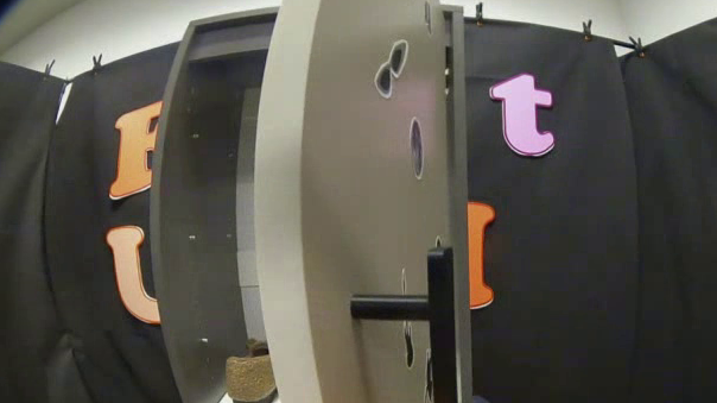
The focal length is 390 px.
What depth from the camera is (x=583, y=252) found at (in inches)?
32.95

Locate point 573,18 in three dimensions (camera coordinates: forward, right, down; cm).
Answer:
(106.2, 65.4, -77.7)

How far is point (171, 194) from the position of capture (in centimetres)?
46.4

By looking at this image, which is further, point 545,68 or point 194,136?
point 545,68

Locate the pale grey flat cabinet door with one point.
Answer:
[342, 227]

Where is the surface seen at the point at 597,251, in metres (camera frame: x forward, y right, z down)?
(0.833, 0.593, 0.125)

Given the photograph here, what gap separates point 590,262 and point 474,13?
0.86 m

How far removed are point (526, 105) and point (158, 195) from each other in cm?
84.5

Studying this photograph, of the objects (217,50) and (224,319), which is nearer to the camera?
(217,50)

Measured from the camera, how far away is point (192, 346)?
45.6cm

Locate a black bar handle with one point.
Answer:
(441, 369)

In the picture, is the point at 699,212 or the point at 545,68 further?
the point at 545,68

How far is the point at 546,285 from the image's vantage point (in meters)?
0.83

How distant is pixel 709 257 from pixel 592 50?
2.471ft

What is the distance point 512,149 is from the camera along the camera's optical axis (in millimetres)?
886

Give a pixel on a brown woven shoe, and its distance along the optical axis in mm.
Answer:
(249,376), 443 mm

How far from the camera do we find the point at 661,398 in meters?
0.69

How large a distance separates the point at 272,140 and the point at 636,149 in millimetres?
1088

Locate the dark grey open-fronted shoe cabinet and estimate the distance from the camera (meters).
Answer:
(182, 263), 0.477 meters

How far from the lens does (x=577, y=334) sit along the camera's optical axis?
80.7cm

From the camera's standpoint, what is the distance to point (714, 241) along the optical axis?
0.65 m
